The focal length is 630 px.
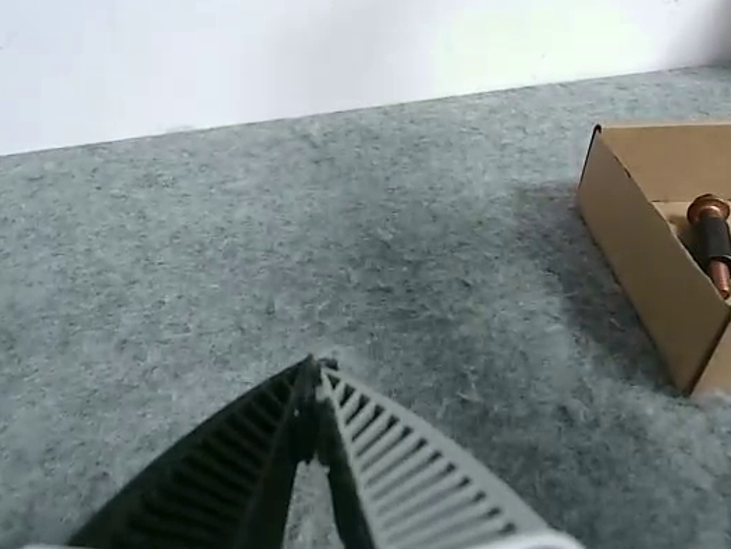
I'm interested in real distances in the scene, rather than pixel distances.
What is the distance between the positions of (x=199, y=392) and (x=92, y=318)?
73 millimetres

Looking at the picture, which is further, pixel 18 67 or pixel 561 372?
pixel 18 67

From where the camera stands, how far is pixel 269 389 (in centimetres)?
11.8

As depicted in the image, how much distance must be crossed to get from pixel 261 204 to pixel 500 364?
17.4 centimetres

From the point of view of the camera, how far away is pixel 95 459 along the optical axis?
0.761 ft

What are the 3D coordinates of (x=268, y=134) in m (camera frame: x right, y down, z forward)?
(-0.068, -0.097, 0.436)

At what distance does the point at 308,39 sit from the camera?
0.431 metres

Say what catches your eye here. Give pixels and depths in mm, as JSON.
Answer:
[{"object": "plain white wall", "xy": [254, 28], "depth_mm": 415}]

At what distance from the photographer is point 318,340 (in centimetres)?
28.2

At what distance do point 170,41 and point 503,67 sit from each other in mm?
248

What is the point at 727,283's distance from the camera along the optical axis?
0.297 meters

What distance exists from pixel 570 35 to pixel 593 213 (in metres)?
0.216

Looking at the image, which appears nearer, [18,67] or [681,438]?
[681,438]

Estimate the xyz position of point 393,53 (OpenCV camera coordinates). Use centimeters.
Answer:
(2.0, -15.9, 45.5)

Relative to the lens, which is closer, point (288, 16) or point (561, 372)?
point (561, 372)

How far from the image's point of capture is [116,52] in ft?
1.303

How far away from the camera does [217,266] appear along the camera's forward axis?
1.059 feet

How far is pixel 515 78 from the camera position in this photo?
50.0cm
